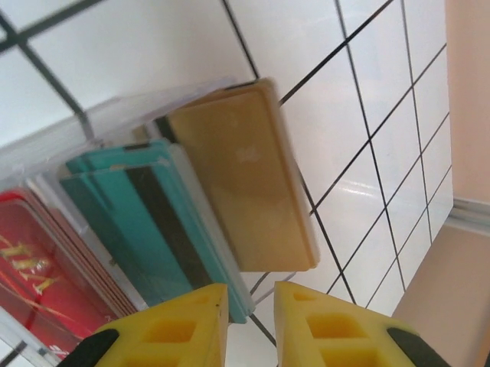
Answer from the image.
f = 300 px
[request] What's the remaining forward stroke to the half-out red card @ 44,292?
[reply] Still 10mm.
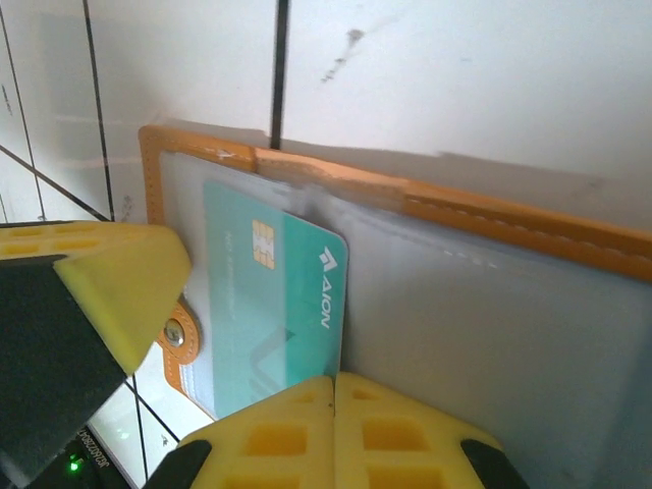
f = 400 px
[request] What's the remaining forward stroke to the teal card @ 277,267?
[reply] Still 19mm.
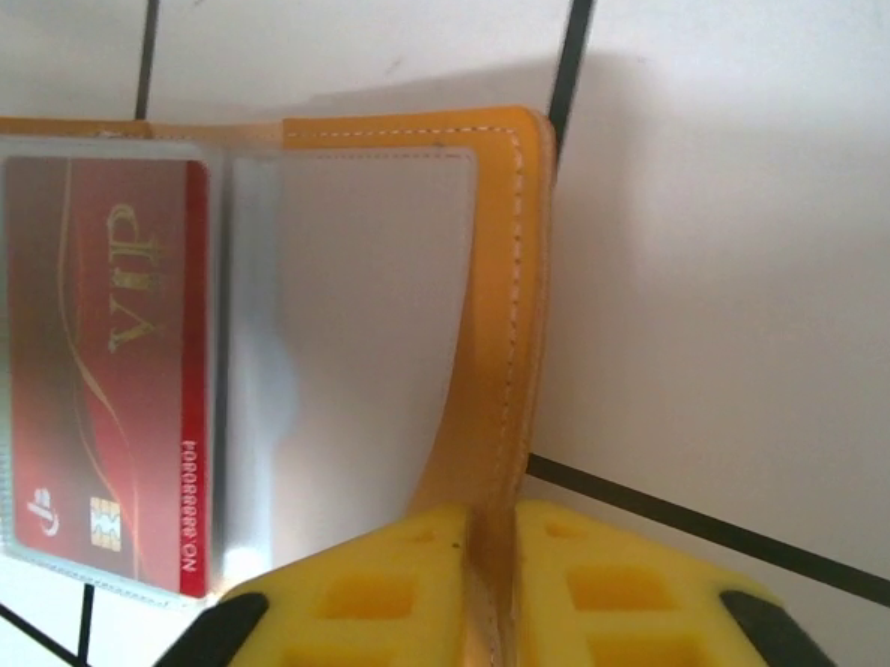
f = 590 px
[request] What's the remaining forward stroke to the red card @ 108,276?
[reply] Still 38mm.
